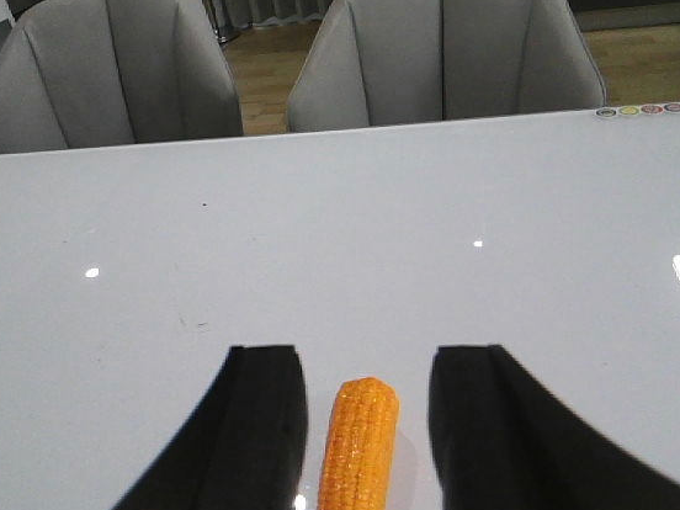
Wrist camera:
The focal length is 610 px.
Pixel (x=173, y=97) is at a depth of 112.3 centimetres.
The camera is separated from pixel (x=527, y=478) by 8.6 centimetres.
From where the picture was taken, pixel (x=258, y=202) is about 74.1 centimetres away.
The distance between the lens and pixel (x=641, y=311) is 51.3 centimetres.
